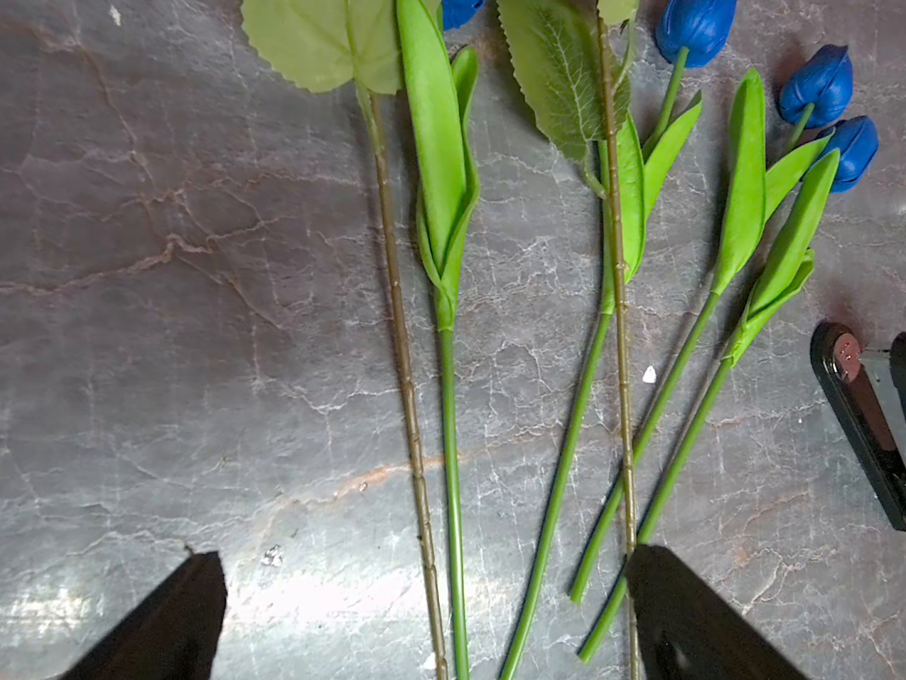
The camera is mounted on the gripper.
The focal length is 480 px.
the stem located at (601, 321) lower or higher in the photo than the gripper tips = higher
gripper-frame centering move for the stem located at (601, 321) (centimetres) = right 8, down 2
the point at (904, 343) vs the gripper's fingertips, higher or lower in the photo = higher
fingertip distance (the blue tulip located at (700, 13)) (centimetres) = 26
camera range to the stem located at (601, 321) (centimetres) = 23
